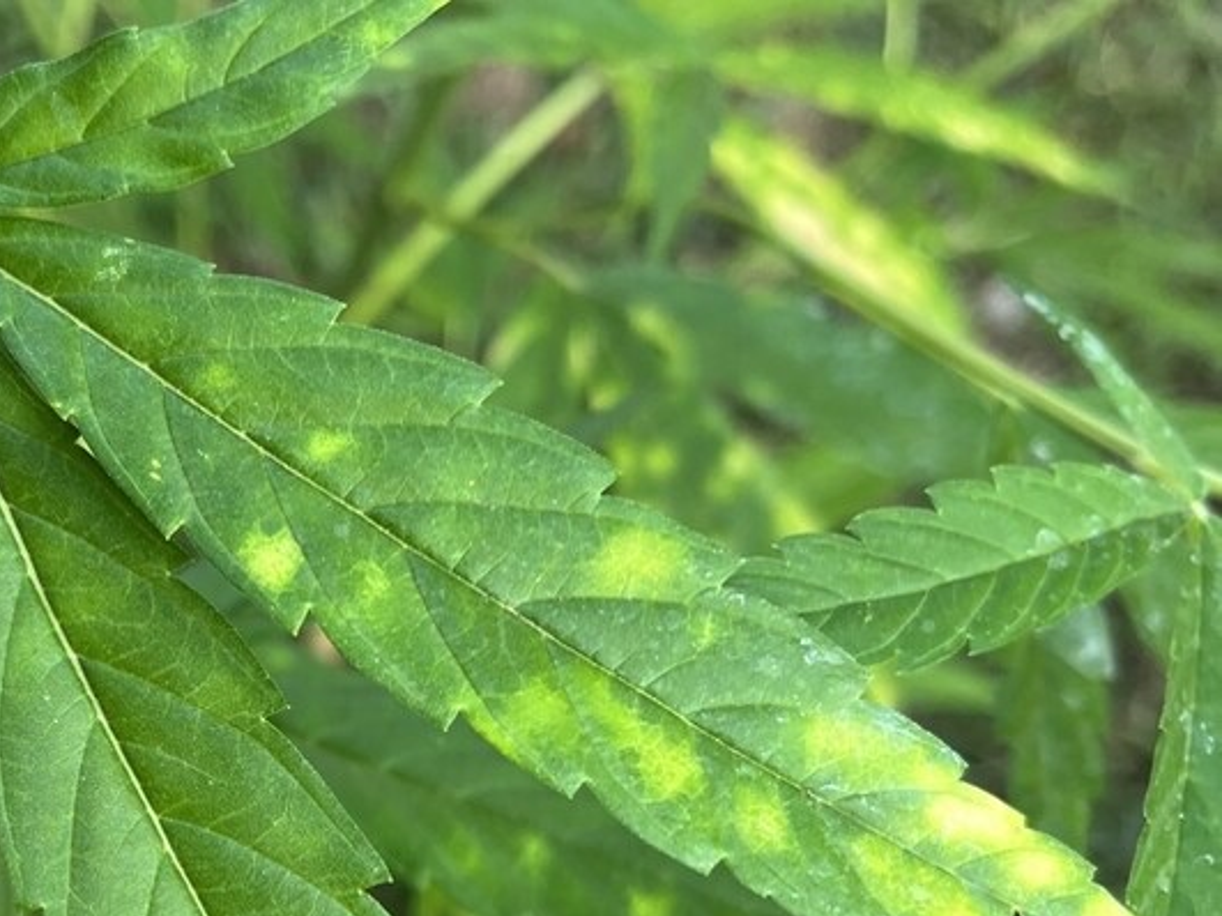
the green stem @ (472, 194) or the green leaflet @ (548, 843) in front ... the green leaflet
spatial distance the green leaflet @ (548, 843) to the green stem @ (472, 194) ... 13 cm
